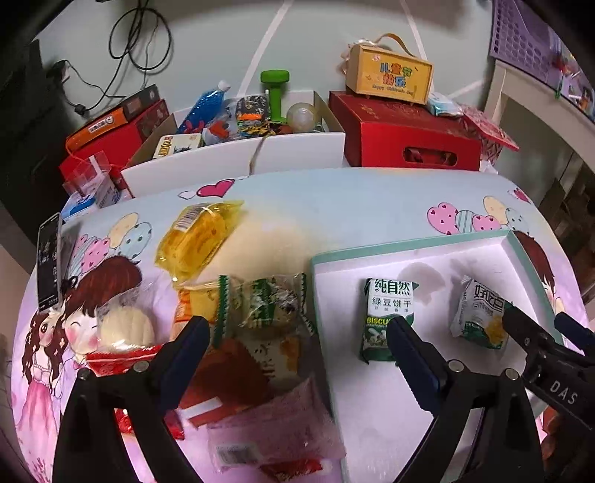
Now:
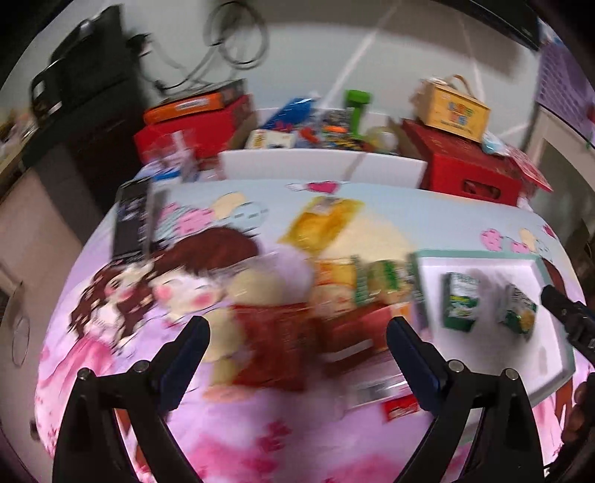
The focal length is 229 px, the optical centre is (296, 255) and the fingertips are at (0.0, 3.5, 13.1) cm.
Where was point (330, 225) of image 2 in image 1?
[200, 240]
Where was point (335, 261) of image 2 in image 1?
[199, 288]
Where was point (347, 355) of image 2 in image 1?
[199, 413]
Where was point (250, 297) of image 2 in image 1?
[104, 343]
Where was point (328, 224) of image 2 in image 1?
[195, 240]
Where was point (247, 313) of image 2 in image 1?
[98, 364]
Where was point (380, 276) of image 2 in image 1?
[246, 304]
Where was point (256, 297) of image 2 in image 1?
[109, 343]
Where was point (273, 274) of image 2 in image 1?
[132, 312]
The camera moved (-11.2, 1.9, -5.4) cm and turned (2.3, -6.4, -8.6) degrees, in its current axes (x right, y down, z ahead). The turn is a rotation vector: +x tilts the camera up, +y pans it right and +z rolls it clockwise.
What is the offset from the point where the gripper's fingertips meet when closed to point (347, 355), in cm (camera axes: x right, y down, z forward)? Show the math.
Match in image 1: (199, 413)
Lens distortion: too large to triangulate
Depth by eye ≈ 17.5 cm
Right of the camera ≈ 4.3 cm
Down from the camera ≈ 8.4 cm
Offset = (right, down, depth) − fingertips = (4.3, 8.4, 17.5) − (0.0, 3.5, 13.1) = (4.3, 4.9, 4.4) cm
Between the fingers? no
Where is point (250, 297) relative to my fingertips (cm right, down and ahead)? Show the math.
Match in image 1: (104, 343)
Lens distortion: too large to triangulate
Depth by eye ≈ 20.8 cm
Right of the camera = (x − centre x) × depth ÷ focal length = (250 − 296) × 20.8 ÷ 229 = -4.2 cm
Down from the camera = (y − centre y) × depth ÷ focal length = (297 − 255) × 20.8 ÷ 229 = 3.8 cm
Offset = (right, down, depth) − fingertips = (-4.2, 3.8, 20.8) − (0.0, 3.5, 13.1) = (-4.2, 0.3, 7.7) cm
Between the fingers? no
